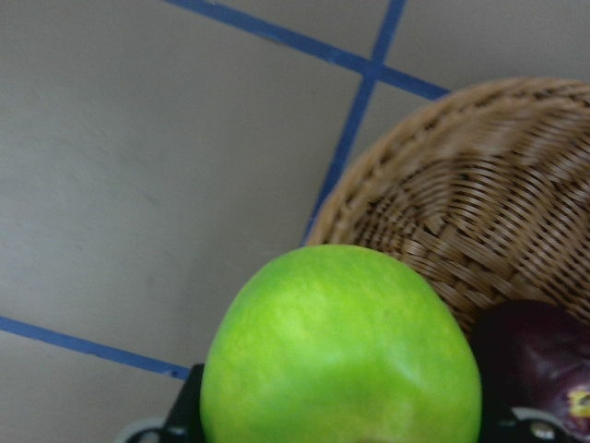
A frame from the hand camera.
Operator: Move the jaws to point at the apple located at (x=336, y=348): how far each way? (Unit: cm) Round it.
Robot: right: 0, up: 2
